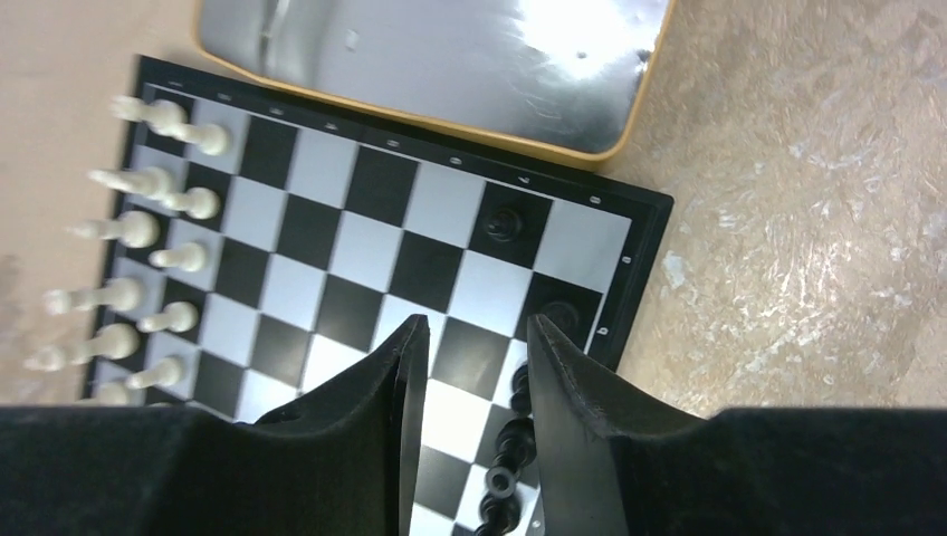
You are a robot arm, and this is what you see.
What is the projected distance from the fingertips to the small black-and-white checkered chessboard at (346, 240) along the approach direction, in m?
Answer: ~0.077 metres
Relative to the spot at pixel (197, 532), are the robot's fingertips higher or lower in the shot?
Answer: Higher
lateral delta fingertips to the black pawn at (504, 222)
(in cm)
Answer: Right 1.0 centimetres
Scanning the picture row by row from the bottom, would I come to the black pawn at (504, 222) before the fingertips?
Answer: No
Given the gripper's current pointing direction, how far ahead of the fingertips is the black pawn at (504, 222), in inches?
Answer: ~2.3 inches
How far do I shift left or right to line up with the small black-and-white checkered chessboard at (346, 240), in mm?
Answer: Left 63 millimetres
